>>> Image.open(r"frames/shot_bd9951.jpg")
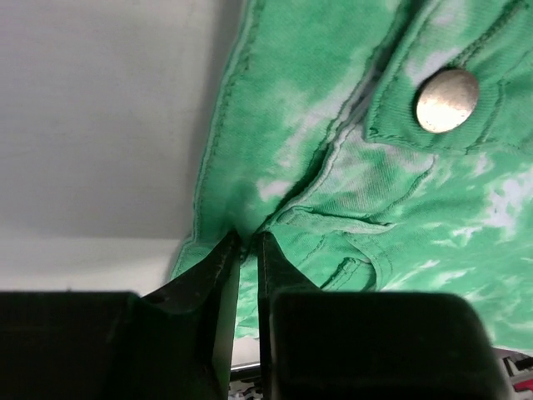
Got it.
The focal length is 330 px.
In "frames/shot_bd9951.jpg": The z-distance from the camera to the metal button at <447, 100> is 11.9cm.
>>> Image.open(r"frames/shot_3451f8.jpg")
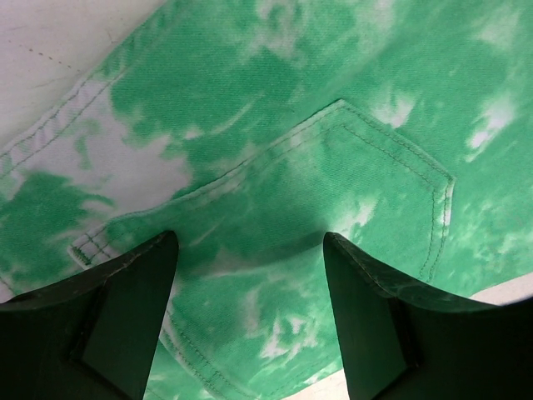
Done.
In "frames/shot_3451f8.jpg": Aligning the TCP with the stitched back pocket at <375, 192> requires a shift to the right.
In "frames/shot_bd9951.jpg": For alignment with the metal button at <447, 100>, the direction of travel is right.
